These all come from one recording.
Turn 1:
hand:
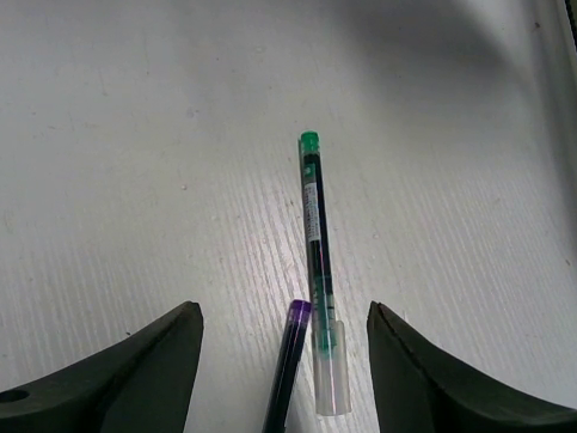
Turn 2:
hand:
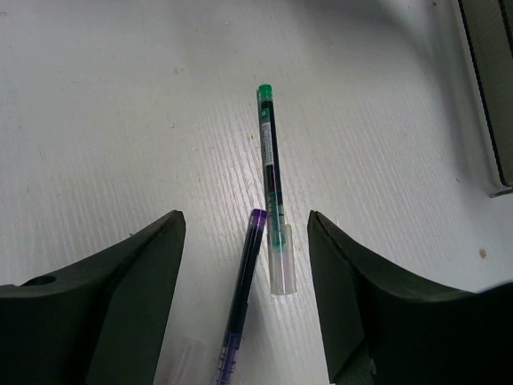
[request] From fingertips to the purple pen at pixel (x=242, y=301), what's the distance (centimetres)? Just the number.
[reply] 8.6
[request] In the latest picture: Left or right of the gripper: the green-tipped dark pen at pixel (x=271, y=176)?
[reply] right
